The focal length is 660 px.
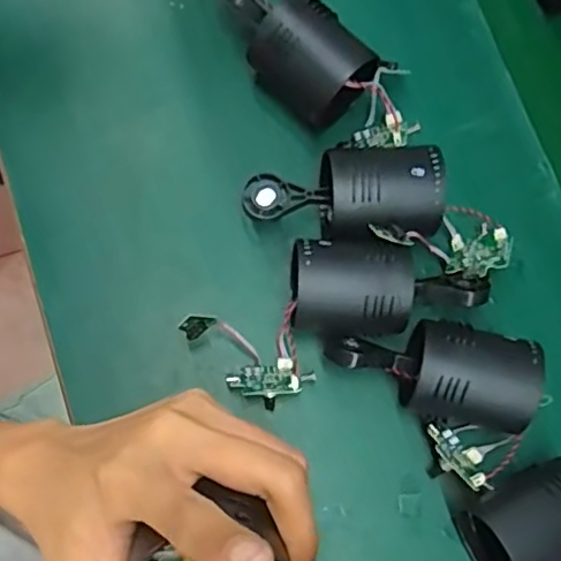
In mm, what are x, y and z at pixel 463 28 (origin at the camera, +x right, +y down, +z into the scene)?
(126, -175, 496)

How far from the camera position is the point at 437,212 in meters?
0.406

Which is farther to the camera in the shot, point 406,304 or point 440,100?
point 440,100

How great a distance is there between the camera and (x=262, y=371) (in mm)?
402

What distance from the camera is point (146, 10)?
1.585ft

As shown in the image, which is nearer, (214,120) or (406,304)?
(406,304)

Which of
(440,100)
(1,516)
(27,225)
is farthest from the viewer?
(440,100)

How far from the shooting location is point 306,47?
0.417m

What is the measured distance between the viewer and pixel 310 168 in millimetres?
463

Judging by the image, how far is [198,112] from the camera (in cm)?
46.9

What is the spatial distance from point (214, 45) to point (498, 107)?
200mm

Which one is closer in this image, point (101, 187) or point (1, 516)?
point (1, 516)

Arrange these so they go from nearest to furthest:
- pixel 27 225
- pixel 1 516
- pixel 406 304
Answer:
pixel 1 516
pixel 406 304
pixel 27 225

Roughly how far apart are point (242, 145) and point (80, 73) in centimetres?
12.6

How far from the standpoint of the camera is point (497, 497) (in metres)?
0.371

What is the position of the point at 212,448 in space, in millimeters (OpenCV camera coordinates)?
(-23, 56, 213)

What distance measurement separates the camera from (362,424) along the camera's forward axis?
413mm

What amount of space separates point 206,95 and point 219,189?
0.075 meters

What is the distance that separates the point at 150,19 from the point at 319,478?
13.26 inches

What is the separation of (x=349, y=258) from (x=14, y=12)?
30.3cm

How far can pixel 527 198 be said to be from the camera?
0.461 metres

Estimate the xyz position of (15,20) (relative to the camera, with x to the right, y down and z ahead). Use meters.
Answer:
(-0.188, -0.183, 0.473)
